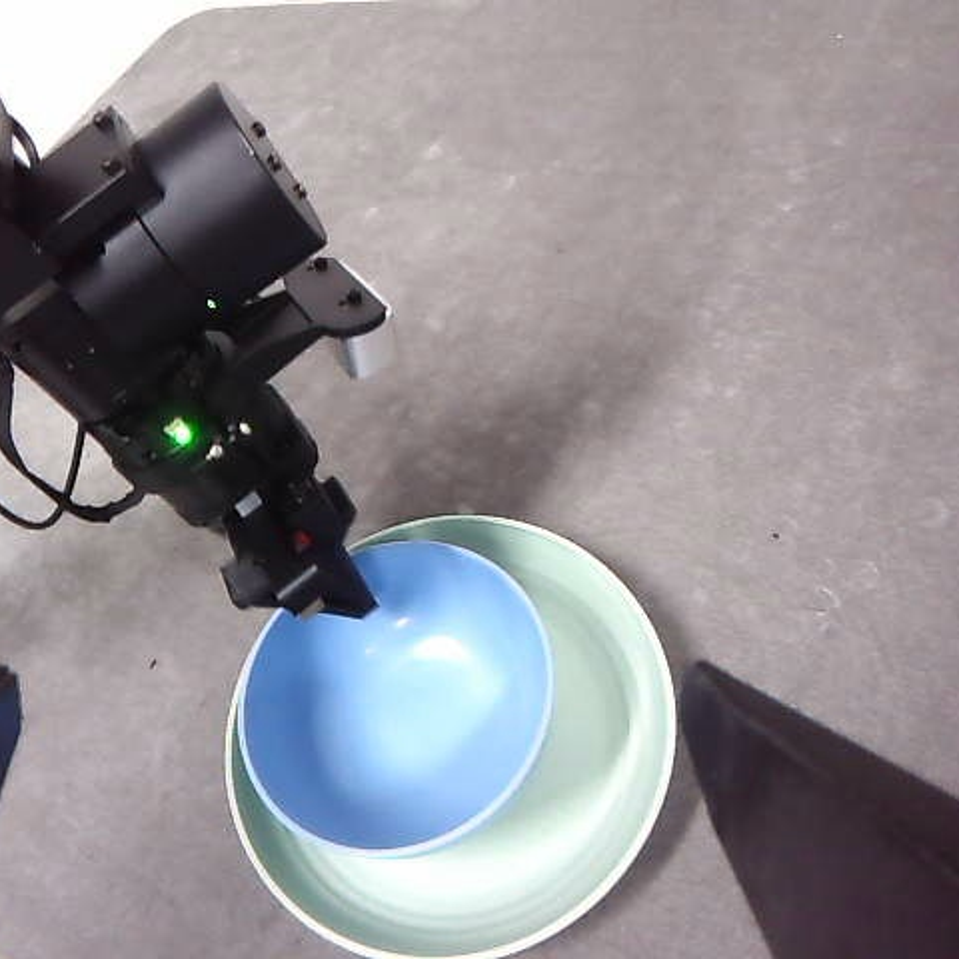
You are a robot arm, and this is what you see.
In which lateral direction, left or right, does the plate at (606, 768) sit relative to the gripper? right
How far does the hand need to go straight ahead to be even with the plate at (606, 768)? 20.3 centimetres in the pointing direction.
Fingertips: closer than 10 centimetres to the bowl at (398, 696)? no
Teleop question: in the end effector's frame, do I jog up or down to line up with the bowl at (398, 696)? It's down.
